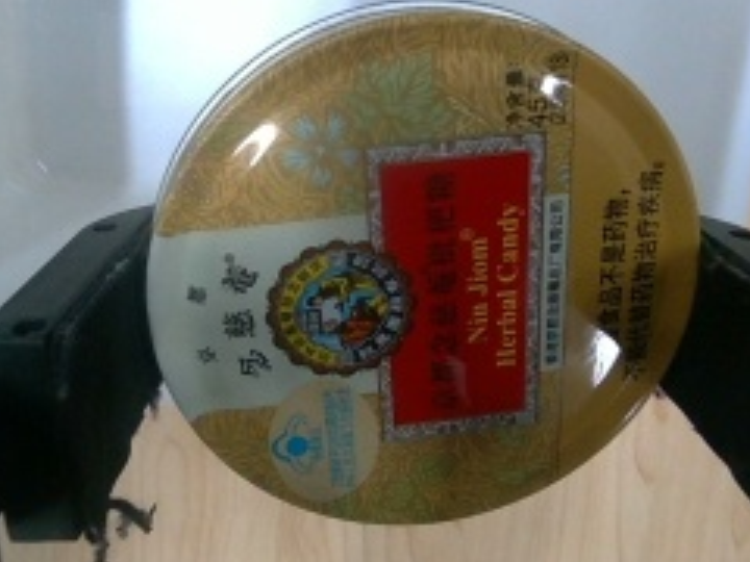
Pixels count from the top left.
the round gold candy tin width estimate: 67 mm.
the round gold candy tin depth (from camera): 79 mm.
